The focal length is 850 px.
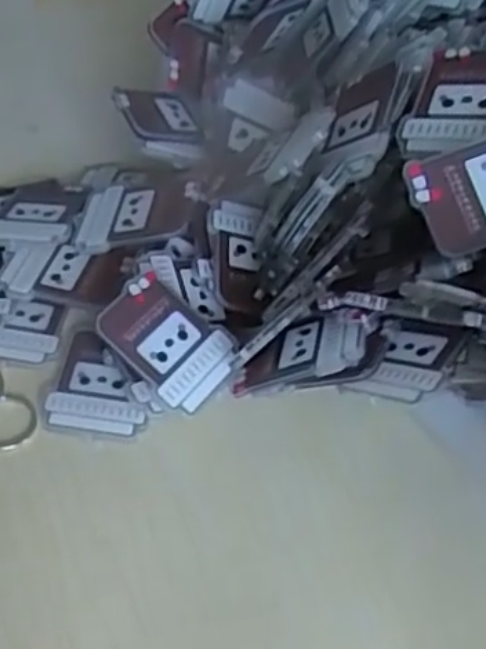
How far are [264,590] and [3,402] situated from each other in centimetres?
12.4

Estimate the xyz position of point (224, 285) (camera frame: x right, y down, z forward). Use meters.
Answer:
(-0.008, -0.016, 0.344)

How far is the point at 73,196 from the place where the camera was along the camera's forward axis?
38.4 centimetres

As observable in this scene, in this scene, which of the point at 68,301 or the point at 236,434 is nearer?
the point at 236,434

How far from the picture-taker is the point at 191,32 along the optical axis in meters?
0.402

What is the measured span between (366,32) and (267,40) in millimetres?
45

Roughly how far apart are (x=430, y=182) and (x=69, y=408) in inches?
6.14

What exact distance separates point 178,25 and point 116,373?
0.175m

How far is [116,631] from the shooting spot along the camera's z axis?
268 mm

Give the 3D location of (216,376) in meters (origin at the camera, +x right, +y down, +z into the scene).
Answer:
(-0.011, 0.020, 0.326)

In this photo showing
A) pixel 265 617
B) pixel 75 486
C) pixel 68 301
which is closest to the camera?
pixel 265 617

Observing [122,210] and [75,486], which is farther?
[122,210]

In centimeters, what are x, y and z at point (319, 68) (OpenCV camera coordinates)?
(3.3, -11.4, 38.5)

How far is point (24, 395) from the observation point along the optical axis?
13.00 inches

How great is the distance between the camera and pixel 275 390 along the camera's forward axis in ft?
1.054

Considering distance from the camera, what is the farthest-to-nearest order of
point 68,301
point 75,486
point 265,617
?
point 68,301 > point 75,486 > point 265,617

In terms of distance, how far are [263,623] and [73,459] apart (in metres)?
0.091

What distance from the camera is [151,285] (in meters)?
0.330

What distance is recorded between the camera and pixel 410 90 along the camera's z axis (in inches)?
13.15

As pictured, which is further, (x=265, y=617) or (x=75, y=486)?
(x=75, y=486)

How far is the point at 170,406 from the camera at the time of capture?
31.6 cm

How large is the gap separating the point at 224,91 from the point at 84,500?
192mm

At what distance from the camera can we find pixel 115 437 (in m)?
0.318
